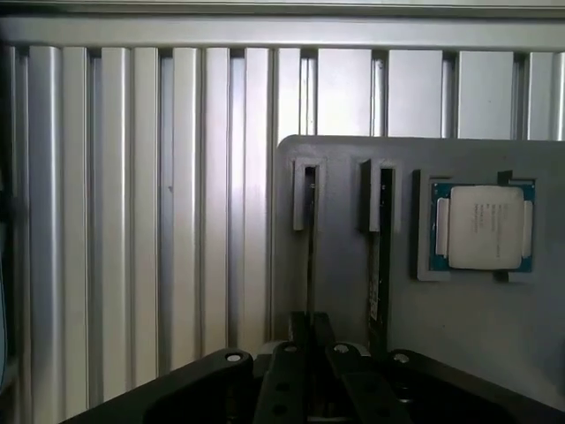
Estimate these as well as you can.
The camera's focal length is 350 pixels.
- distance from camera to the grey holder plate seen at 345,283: 7.4 inches
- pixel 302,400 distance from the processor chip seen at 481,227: 5.5 inches
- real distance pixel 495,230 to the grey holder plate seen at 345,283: 3.1 inches
